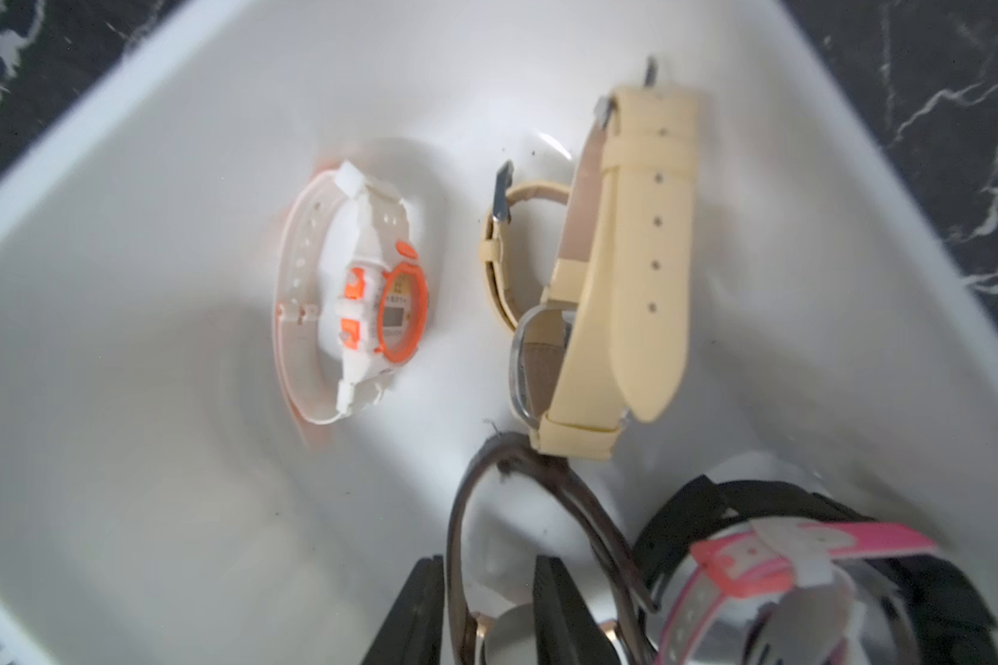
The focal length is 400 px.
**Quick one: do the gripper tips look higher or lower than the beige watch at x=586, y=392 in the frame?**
lower

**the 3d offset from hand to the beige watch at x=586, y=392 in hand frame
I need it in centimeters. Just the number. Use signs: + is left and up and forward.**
-1.9, 4.0, 1.2

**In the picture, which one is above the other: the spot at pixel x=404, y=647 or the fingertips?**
the fingertips

